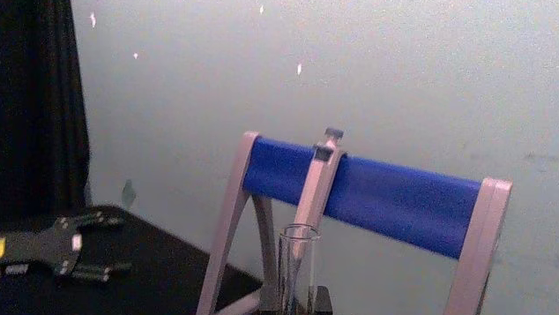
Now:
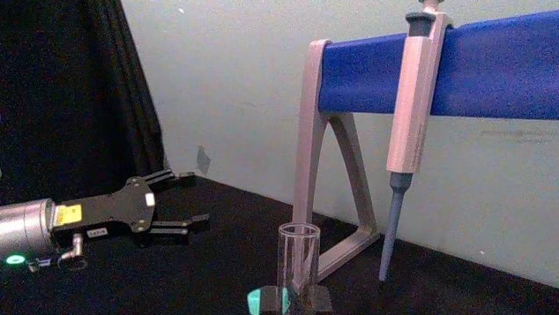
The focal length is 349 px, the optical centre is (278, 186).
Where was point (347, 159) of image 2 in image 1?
[262, 227]
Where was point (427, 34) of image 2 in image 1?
[327, 160]
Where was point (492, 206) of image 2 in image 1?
[367, 283]
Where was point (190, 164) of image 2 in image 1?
[115, 194]
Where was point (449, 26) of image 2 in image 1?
[343, 155]
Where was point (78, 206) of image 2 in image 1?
[2, 241]
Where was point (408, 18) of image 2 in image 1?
[315, 146]
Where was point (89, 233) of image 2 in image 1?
[9, 268]
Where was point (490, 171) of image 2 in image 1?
[369, 256]
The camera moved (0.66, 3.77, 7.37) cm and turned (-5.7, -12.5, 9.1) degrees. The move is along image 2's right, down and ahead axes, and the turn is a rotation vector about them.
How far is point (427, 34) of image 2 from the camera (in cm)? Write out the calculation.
In image 1: (327, 160)
Lens distortion: small
Without the rotation = (327, 160) rotated by (5.7, 12.5, -9.1) degrees = (401, 108)
Parallax in y = 108 − 34 = 74 px
Pixels from centre = 108 − 186 = -78 px
Depth = (focal length × move down − pixels from centre × move ahead) / parallax = (349 × 3.77 − (-78) × 7.37) / 74 = (1315.73 − (-574.86)) / 74 = 1890.59 / 74 = 25.5 cm
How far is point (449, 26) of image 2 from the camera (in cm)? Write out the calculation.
In image 1: (343, 155)
Lens distortion: small
Without the rotation = (343, 155) rotated by (5.7, 12.5, -9.1) degrees = (419, 99)
Parallax in y = 99 − 26 = 73 px
Pixels from centre = 99 − 186 = -87 px
Depth = (focal length × move down − pixels from centre × move ahead) / parallax = (349 × 3.77 − (-87) × 7.37) / 73 = (1315.73 − (-641.19)) / 73 = 1956.92 / 73 = 26.8 cm
